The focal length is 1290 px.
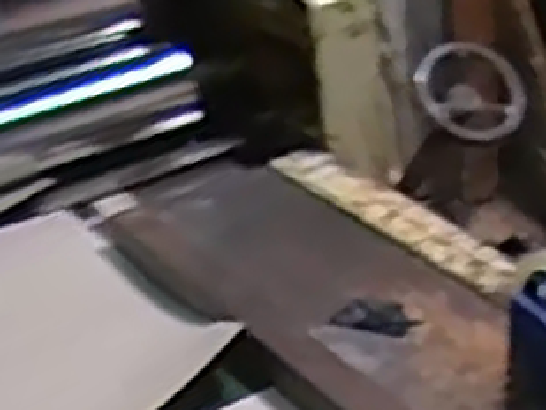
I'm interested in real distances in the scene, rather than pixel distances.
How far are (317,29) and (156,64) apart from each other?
213 mm

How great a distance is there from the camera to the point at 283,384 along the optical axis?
102.6cm

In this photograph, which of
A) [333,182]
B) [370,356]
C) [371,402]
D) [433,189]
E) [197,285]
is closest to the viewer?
[371,402]

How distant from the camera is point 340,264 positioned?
1.20 metres

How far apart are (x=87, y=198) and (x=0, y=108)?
7.37 inches

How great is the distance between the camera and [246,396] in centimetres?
103.3

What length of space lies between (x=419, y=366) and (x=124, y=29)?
74.9cm

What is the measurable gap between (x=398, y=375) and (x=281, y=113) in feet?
1.83

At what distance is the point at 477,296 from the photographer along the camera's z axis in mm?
1132

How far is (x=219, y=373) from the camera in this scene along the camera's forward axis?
105.4 centimetres

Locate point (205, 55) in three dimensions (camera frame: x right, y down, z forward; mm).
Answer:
(-83, -189, 1659)

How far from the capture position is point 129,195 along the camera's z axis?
141.9cm

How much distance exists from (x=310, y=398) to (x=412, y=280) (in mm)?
225

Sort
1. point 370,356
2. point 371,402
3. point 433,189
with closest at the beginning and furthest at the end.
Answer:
1. point 371,402
2. point 370,356
3. point 433,189

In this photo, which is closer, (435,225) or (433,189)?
(435,225)

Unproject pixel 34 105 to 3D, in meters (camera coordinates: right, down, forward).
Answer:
(-0.266, -0.114, 1.517)

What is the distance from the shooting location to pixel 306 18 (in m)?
1.41

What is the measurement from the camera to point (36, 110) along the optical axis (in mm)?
1516

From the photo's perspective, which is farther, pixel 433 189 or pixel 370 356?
pixel 433 189

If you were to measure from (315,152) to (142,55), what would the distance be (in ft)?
0.79

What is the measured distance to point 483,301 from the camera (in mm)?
1124

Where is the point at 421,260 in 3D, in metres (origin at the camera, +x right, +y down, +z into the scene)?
(0.138, 0.052, 1.207)

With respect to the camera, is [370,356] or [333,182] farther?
[333,182]
